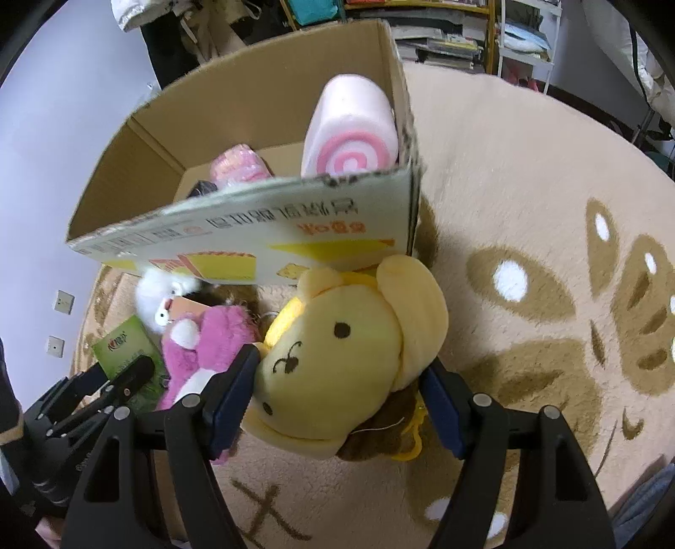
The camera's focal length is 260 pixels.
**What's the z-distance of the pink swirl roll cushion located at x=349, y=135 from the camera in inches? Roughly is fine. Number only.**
5

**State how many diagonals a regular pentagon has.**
A regular pentagon has five diagonals.

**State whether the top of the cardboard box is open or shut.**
The top of the cardboard box is open.

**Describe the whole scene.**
A black gripper is around a yellow plush toy above a beige rug with brown and white patterns. A cardboard box with a pink and white roll-shaped item inside sits beside it, and more soft toys lie nearby. Shelves holding assorted items stand in the background.

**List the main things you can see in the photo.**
Cardboard box, plush toys, green packet, patterned rug, shelves, black gripper

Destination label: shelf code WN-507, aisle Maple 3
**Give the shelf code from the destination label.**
WN-507

